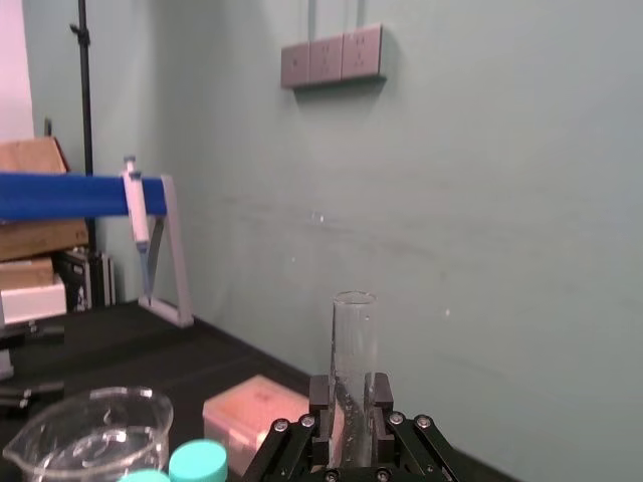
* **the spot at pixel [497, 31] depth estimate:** 632 mm
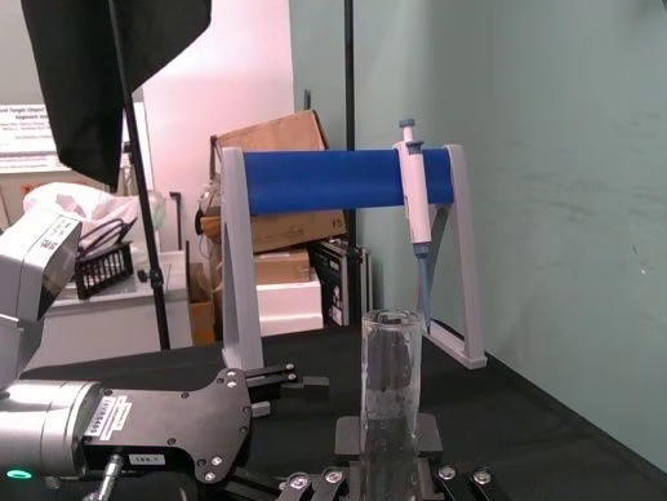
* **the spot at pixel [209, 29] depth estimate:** 2534 mm
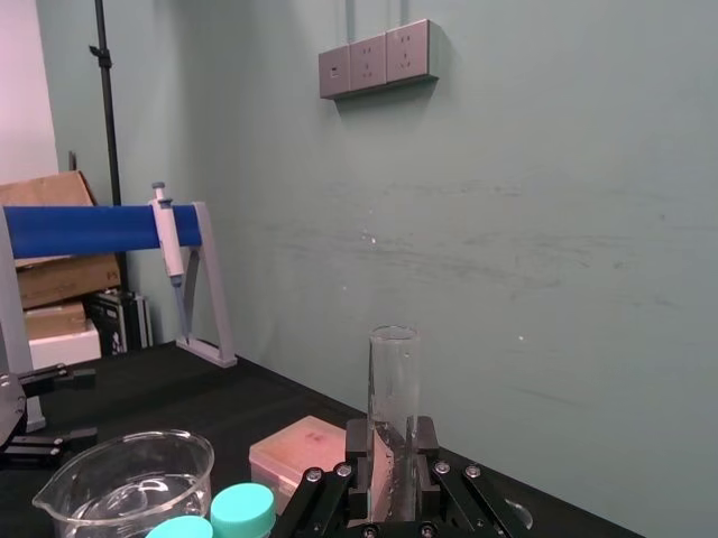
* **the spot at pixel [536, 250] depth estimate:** 691 mm
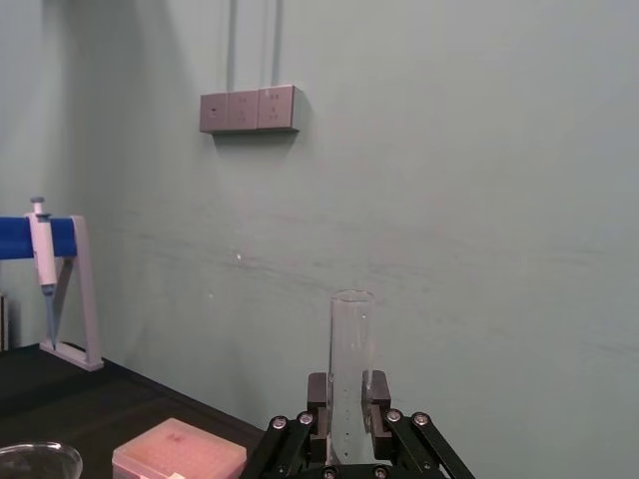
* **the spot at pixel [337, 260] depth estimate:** 815 mm
